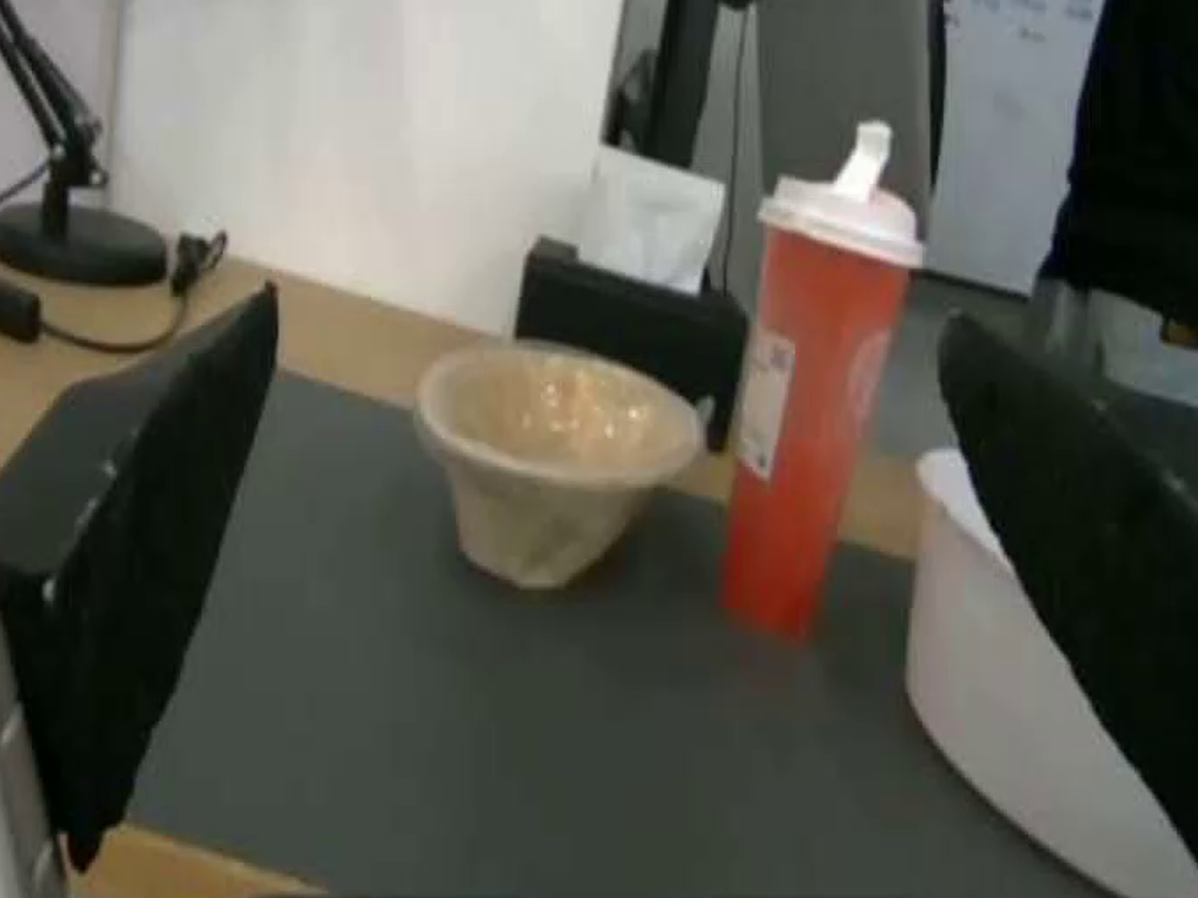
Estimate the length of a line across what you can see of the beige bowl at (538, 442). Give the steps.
True size ≈ 12.9 cm
Opposite edges: (449, 357), (627, 527)
Apparent size = √((627 - 449)² + (527 - 357)²) = 246 px
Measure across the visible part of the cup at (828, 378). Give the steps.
True size ≈ 6.9 cm
Opposite edges: (745, 370), (879, 384)
Apparent size = √((879 - 745)² + (384 - 370)²) = 135 px
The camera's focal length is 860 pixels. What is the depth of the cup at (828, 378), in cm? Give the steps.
Distance from the camera = focal length · true size / apparent size = 860 · 6.9 / 135 = 44.0 cm
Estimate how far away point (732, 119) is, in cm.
271.9
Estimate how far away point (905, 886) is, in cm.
33.2
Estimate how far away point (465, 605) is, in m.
0.432
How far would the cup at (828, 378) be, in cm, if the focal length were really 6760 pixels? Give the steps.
Distance from the camera = focal length · true size / apparent size = 6760 · 6.9 / 135 = 345.5 cm
